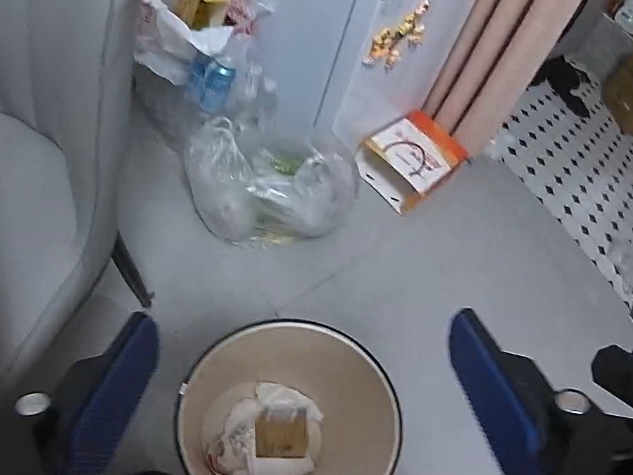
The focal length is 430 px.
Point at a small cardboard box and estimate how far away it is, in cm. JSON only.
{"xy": [408, 158], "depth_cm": 112.4}
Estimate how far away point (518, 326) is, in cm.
102.4
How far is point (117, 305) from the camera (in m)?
0.841
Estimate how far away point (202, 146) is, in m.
0.863
